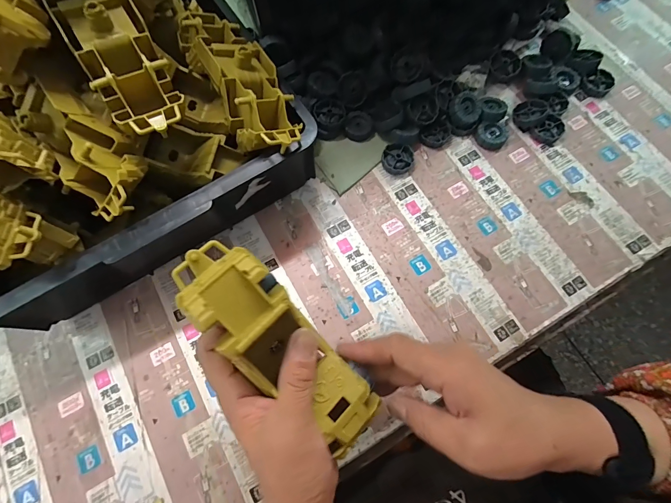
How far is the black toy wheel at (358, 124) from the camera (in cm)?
43.1
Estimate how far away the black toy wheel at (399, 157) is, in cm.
41.6
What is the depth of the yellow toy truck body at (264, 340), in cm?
22.8
